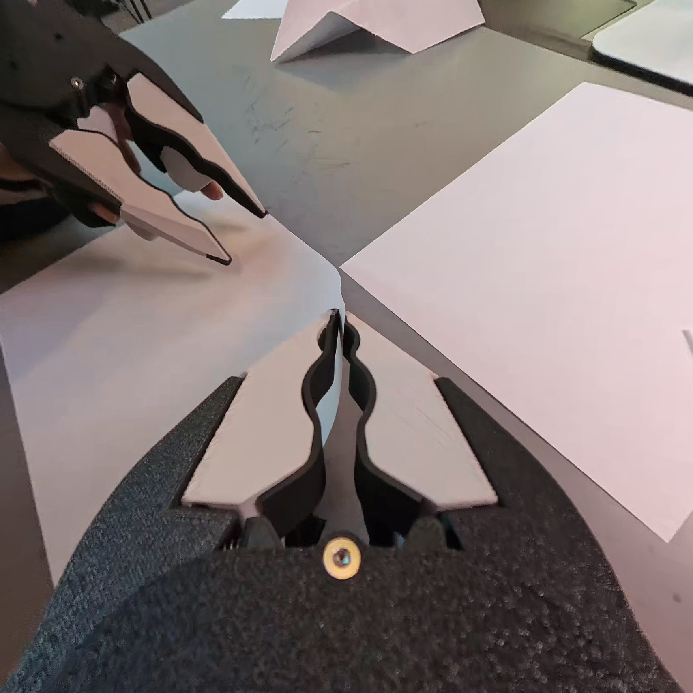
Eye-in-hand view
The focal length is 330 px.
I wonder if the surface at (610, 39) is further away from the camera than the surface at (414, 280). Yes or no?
Yes
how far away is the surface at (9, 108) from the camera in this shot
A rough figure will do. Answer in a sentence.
The surface at (9, 108) has a depth from the camera of 0.16 m.
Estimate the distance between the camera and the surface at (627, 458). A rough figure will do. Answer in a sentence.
The surface at (627, 458) lies at roughly 0.15 m from the camera.
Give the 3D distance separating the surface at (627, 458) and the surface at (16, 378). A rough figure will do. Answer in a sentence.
The real-world distance between the surface at (627, 458) and the surface at (16, 378) is approximately 0.36 m.
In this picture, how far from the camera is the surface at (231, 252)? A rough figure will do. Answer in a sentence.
The surface at (231, 252) appears at a camera distance of 0.25 m.
